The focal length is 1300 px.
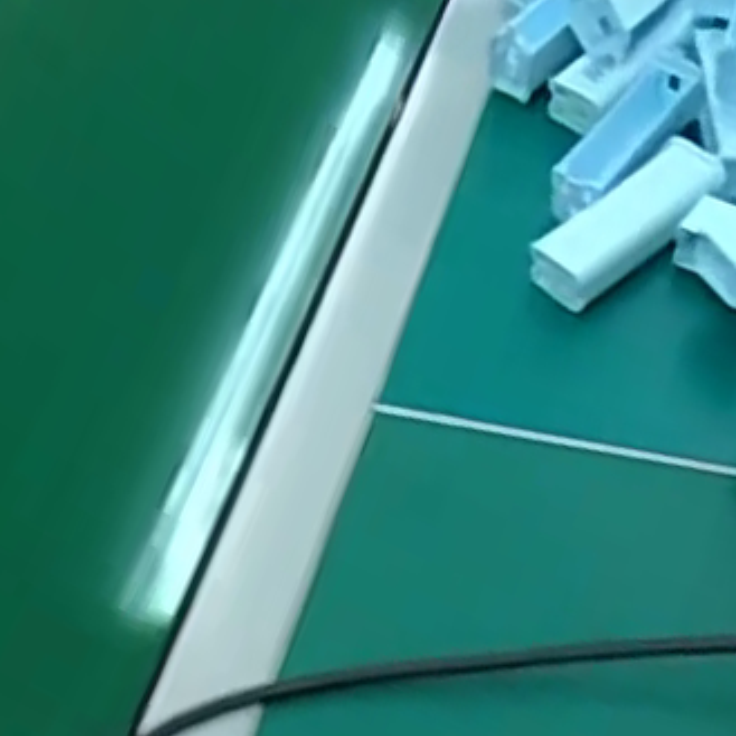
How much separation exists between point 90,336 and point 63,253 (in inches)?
3.19

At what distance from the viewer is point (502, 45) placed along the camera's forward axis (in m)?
0.69

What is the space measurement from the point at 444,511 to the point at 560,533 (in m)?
0.05

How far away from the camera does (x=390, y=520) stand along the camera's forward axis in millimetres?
570

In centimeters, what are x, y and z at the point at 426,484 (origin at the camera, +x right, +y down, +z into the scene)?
(2.5, 5.1, 56.4)

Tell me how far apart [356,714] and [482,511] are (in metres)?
0.11

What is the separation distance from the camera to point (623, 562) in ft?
1.79

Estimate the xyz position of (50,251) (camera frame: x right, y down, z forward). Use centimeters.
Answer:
(-29.1, -10.5, 126.5)

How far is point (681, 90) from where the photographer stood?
2.189ft

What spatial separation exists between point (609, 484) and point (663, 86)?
0.24m

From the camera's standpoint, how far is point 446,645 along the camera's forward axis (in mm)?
570

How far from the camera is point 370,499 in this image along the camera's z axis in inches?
22.50

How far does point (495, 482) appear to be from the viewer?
55.6cm

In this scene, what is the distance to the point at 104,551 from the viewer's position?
1316 millimetres

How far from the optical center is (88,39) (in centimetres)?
131.2

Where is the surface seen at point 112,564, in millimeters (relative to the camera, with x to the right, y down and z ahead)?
(-250, 196, 1313)

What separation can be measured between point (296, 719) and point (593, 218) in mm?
262

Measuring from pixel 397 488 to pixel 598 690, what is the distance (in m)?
0.14
